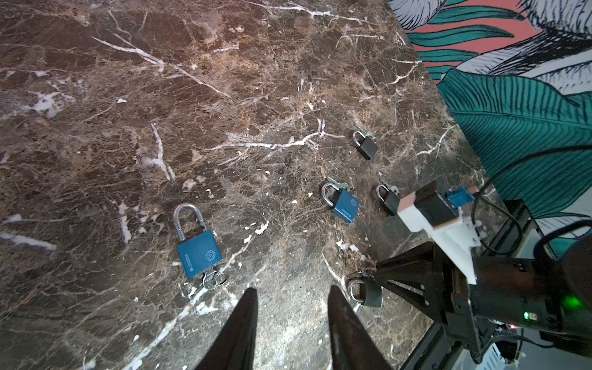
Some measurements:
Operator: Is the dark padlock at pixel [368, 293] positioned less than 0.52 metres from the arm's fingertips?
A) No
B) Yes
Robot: B
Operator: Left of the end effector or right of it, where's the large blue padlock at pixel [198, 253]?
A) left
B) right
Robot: A
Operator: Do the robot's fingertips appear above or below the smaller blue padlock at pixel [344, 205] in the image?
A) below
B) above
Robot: A
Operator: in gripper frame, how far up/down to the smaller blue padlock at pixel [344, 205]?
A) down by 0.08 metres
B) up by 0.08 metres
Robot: A
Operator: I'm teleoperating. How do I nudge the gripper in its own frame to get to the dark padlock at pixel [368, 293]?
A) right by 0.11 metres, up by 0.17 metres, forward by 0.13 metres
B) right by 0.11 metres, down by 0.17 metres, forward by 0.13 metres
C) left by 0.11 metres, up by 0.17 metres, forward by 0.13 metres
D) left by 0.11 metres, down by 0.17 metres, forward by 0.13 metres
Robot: B
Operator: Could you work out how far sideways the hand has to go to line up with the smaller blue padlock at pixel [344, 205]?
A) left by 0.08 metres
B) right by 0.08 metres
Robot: B
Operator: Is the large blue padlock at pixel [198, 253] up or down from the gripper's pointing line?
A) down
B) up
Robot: A
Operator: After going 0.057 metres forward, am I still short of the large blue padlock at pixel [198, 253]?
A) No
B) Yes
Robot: B
